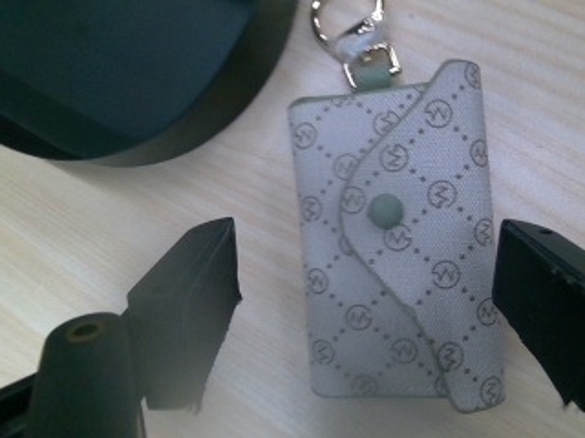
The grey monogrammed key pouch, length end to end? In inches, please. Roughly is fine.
Approximately 4 inches.
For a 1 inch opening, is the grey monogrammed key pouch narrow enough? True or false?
False.
